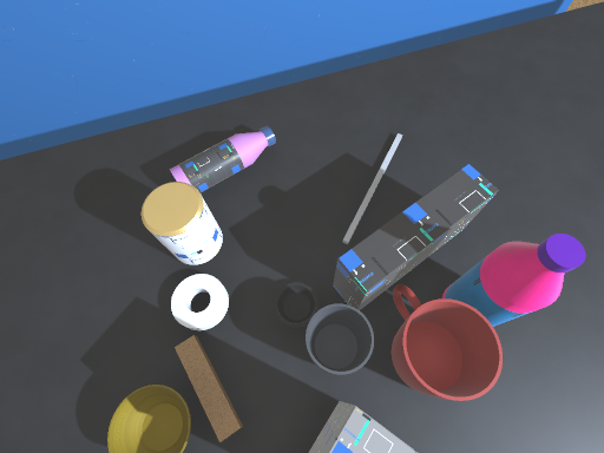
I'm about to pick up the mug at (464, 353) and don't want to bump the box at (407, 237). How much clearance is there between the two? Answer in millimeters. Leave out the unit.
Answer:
8
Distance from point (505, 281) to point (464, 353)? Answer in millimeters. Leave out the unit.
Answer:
149
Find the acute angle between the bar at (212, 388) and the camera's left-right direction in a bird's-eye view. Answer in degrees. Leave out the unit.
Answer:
57
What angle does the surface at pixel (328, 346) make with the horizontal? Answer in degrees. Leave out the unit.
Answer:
0
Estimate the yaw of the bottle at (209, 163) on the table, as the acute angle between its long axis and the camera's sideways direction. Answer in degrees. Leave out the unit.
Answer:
34
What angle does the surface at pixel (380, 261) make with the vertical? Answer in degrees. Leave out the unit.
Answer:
90
